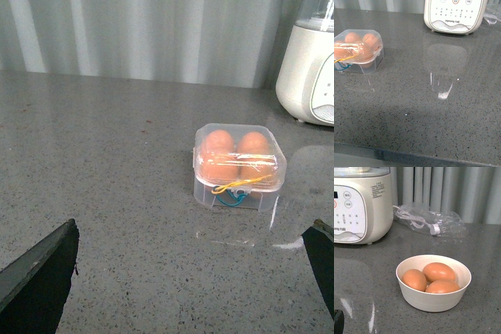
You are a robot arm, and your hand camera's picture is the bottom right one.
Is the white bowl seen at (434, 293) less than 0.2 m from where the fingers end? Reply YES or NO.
YES
